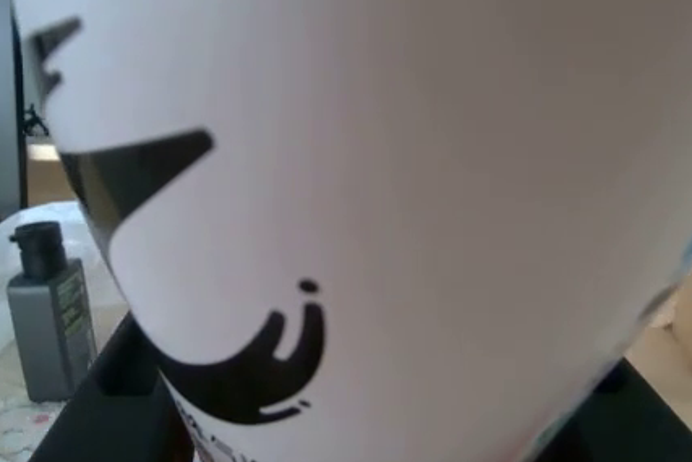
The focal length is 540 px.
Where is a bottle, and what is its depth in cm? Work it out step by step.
Position in the image: (46, 294)
Edge pixels: (12, 318), (87, 304)
Apparent size = sqrt((87 - 12)^2 + (318 - 304)^2) = 76 px
Actual size: about 5.6 cm
Distance = focal length * actual size / apparent size = 540 * 5.6 / 76 = 39.8 cm
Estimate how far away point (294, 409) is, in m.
0.063
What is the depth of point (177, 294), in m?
0.060
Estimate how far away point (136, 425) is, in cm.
7.7
